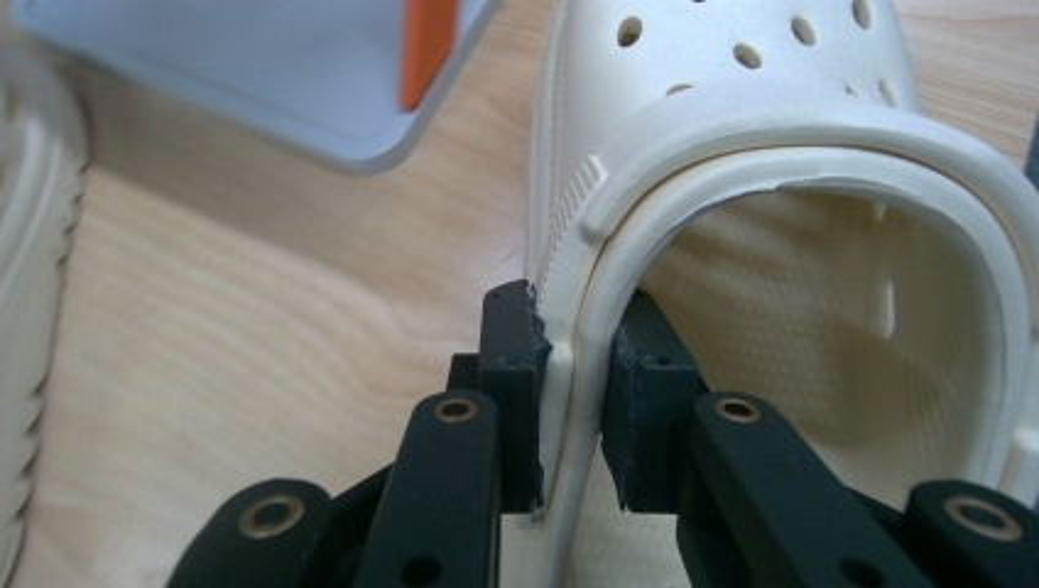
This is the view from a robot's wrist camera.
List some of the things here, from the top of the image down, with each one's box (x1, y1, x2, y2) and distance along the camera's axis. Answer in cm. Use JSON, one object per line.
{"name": "orange plastic object", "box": [399, 0, 458, 110], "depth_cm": 21.0}
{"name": "light blue plastic tray", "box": [10, 0, 500, 174], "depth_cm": 24.1}

